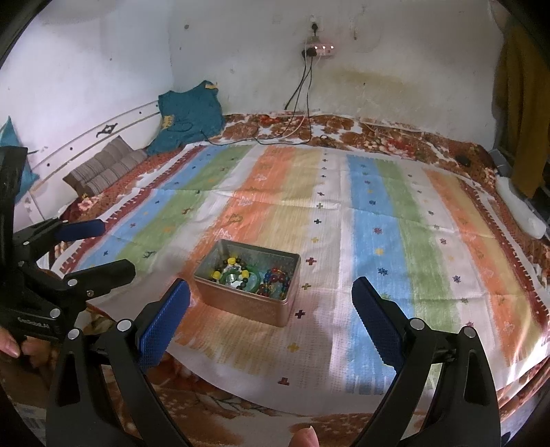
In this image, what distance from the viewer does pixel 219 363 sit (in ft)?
0.717

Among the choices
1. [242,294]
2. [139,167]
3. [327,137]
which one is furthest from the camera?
[327,137]

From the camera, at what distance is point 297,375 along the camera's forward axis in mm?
215

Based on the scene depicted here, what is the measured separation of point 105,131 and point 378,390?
4.415 ft

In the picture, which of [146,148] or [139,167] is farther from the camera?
[146,148]

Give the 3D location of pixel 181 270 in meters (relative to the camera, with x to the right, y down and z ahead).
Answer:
(-0.174, 0.085, 0.364)

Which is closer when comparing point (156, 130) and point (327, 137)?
point (327, 137)

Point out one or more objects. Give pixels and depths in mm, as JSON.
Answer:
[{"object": "soft bed", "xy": [395, 220], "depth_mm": 465}, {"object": "tin", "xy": [240, 303], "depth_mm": 278}]

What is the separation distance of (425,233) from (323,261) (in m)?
0.286

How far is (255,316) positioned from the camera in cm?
28.8

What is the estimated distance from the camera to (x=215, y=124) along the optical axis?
102.4 cm

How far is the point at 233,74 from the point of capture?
1.026 meters

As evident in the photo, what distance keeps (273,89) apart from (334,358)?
4.083 ft

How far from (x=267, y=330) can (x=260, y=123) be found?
41.00 inches

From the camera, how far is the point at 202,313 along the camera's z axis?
30.2cm

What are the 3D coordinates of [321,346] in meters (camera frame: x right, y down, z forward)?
(0.065, 0.166, 0.251)

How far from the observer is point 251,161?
732 millimetres

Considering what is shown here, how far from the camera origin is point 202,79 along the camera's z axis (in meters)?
1.080
